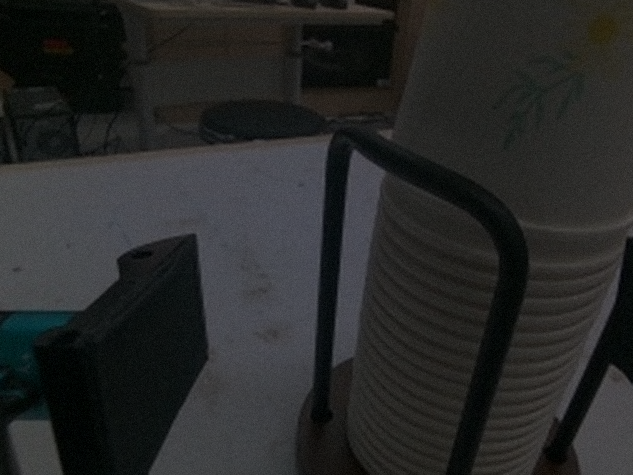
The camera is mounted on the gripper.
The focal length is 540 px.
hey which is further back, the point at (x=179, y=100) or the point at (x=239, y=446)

the point at (x=179, y=100)

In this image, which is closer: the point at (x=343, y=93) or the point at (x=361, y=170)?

the point at (x=361, y=170)

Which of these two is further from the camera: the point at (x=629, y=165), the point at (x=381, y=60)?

the point at (x=381, y=60)

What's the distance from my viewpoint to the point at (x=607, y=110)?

11.4 cm

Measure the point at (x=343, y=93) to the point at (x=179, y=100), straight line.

119.3 cm

